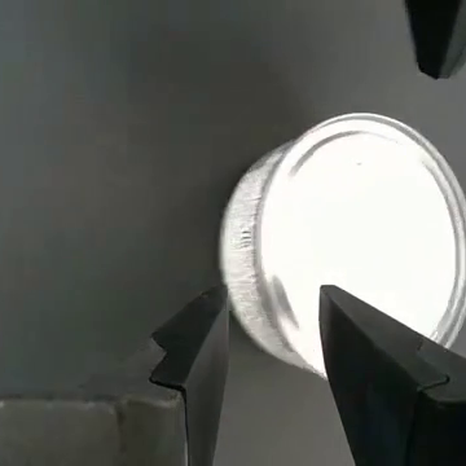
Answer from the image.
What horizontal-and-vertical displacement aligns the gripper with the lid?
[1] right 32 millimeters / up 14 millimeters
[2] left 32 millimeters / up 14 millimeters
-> 1
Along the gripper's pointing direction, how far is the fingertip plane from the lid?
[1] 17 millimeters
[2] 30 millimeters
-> 2
